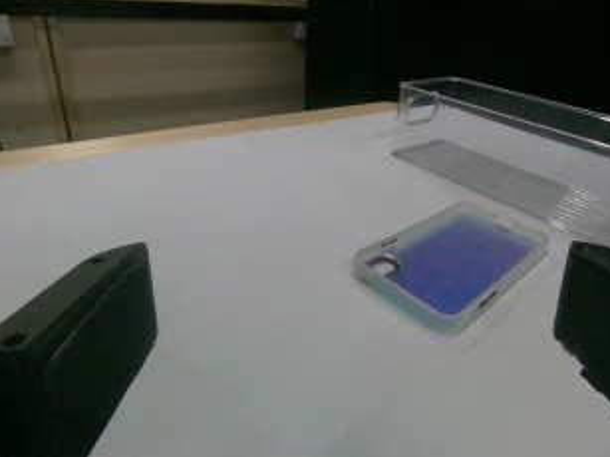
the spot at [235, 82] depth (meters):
1.714
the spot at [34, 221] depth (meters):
0.290
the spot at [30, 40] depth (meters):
1.220
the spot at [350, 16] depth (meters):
1.362
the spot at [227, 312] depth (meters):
0.231
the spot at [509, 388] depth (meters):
0.201
